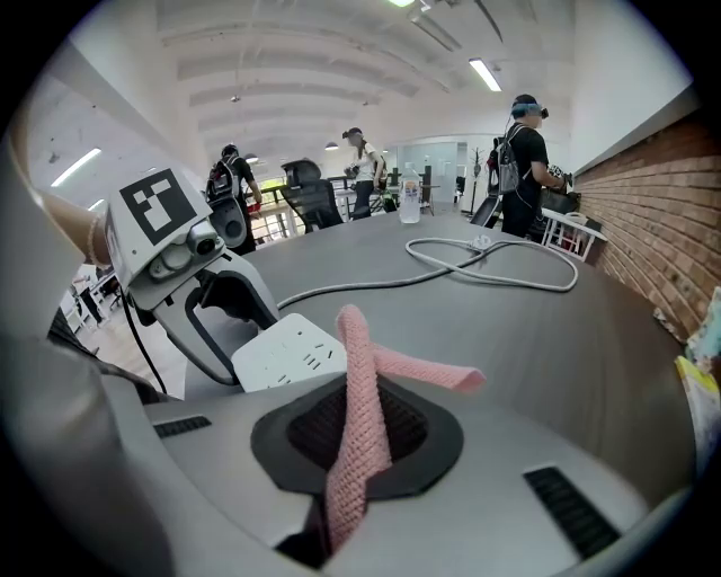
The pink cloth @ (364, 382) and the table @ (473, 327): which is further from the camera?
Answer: The table.
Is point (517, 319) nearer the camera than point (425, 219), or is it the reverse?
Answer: Point (517, 319).
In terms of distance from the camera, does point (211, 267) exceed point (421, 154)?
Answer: No.
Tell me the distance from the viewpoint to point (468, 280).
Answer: About 25.5 cm.
